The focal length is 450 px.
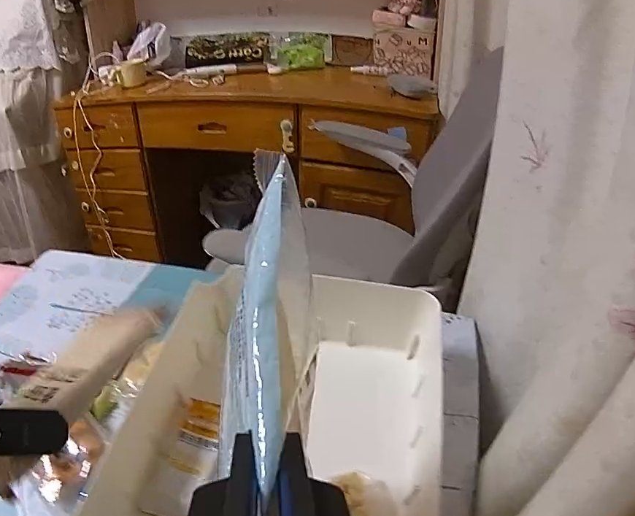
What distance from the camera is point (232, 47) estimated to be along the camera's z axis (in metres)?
1.356

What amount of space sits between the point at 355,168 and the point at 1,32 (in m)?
1.337

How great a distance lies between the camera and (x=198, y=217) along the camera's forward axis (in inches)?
65.39

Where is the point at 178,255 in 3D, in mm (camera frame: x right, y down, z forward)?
(-501, -15, 1565)

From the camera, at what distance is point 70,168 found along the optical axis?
1.345 m

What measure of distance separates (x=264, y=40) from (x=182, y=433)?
4.531ft

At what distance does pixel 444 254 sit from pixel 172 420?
44.6 centimetres

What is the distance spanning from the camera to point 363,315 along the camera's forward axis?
18.02 inches

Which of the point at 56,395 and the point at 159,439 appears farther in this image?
the point at 159,439

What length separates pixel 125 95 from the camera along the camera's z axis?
117.2 cm

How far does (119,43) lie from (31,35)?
0.357 metres

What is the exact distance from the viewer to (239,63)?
1.322 metres

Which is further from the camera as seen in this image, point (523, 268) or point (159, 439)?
point (523, 268)

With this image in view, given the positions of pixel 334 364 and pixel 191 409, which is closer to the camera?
pixel 191 409

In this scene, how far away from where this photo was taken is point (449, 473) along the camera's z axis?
14.31 inches

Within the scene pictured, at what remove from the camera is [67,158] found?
1431mm

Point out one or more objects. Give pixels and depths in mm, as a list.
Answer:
- white box (424, 330): 437 mm
- blue packet (270, 294): 125 mm

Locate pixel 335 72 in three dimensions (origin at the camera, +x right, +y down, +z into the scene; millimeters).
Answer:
(67, -585, 1320)
